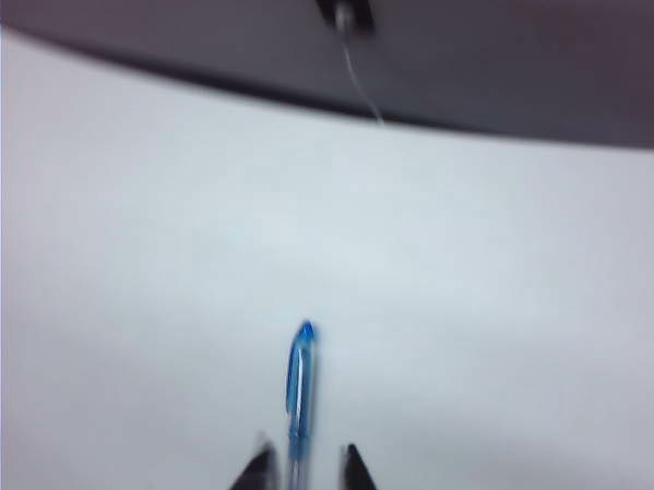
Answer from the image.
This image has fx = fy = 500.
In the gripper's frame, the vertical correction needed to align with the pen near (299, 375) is 13.4cm down.
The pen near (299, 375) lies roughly 20.8cm from the fingertips.
